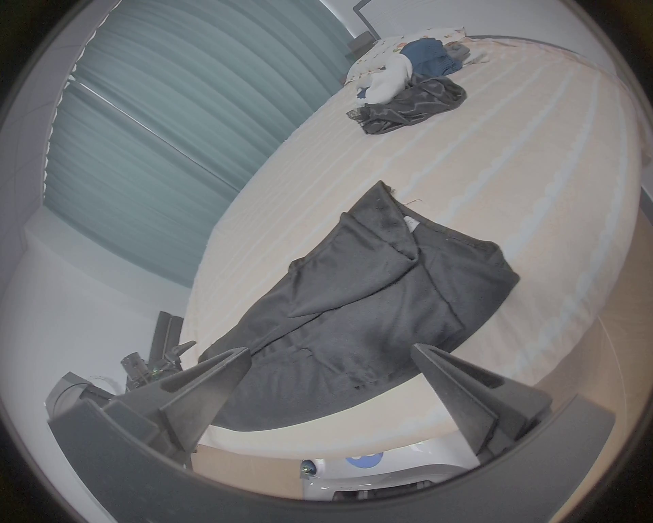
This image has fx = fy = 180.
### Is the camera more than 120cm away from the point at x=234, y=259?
no

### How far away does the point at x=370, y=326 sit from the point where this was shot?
Its depth is about 15.9cm.

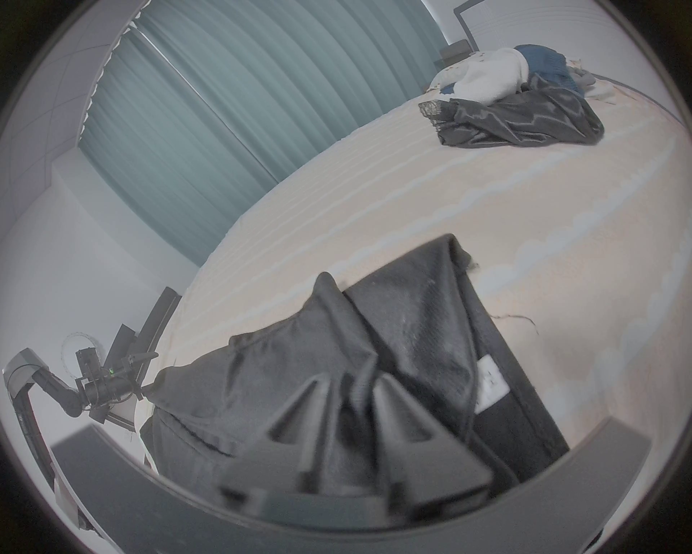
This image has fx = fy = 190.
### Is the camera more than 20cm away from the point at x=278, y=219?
yes

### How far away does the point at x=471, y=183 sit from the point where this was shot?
Its depth is about 14.9cm.

